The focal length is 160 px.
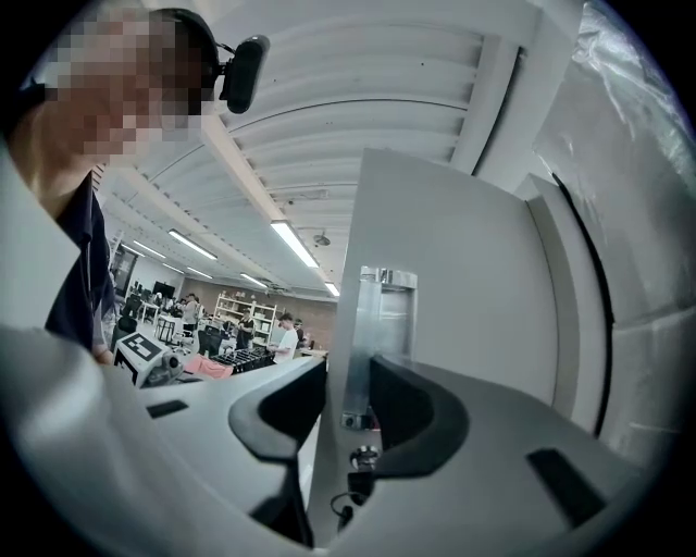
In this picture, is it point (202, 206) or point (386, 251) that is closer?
point (386, 251)

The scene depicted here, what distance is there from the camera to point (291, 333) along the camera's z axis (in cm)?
279.8

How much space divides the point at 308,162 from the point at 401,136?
0.800 m

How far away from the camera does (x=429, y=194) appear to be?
138 mm

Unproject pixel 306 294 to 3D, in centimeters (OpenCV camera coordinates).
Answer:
(-120.1, 51.9, 476.0)

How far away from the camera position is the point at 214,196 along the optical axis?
1.713 meters

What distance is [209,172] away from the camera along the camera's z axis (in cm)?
131.8

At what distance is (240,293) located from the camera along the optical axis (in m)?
4.844

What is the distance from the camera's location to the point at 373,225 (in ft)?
0.412

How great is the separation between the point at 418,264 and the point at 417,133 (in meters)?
1.326

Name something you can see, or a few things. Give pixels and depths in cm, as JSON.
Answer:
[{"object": "door", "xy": [457, 271], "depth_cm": 12.3}, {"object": "handle plate", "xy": [383, 326], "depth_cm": 11.2}]

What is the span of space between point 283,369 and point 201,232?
388.6 centimetres

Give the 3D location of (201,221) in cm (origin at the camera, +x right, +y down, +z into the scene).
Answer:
(-261.1, -99.8, 231.1)

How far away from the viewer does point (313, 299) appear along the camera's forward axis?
16.158 ft

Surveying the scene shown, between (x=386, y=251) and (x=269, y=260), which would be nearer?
(x=386, y=251)

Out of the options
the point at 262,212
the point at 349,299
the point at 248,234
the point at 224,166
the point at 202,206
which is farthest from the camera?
the point at 248,234

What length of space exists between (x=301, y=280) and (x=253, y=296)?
5.772ft

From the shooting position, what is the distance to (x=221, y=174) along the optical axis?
1.367 meters
